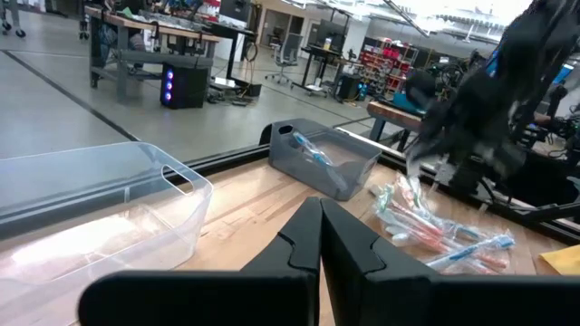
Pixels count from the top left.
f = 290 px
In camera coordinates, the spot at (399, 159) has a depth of 79.6 cm.
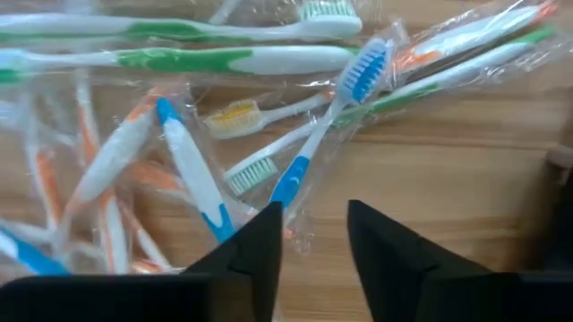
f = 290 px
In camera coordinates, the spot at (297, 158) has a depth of 16.6 cm.
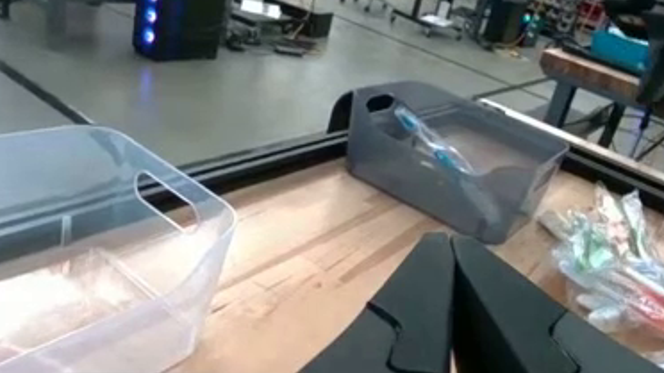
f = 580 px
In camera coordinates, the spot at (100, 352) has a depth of 27.6 cm.
